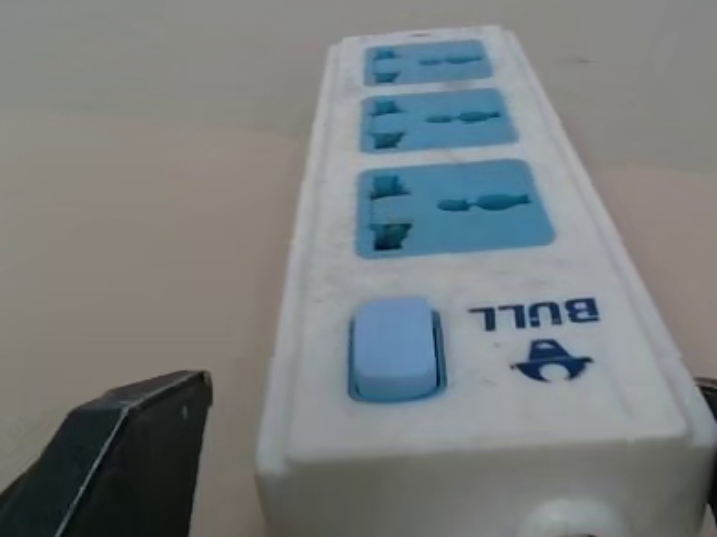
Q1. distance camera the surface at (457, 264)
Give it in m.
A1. 0.117 meters

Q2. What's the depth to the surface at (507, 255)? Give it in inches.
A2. 4.6 inches

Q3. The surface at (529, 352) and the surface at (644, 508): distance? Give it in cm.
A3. 2.4 centimeters

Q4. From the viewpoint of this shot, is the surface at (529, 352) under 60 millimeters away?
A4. no

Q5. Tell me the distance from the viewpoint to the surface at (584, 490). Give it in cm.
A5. 8.6 centimeters

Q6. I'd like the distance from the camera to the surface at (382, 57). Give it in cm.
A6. 20.7 centimeters

